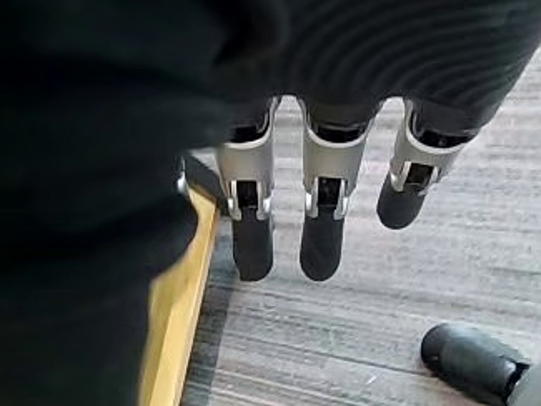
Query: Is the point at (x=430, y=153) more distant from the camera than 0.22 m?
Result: No.
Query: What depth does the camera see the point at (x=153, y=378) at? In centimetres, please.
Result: Depth: 55.6 cm.
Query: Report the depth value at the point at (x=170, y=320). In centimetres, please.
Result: Close to 57.1 cm.
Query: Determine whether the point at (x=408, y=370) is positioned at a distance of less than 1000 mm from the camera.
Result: Yes.
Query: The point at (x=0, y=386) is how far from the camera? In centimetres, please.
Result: Roughly 4.6 cm from the viewpoint.
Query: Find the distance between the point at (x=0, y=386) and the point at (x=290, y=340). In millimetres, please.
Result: It comes to 580 mm.
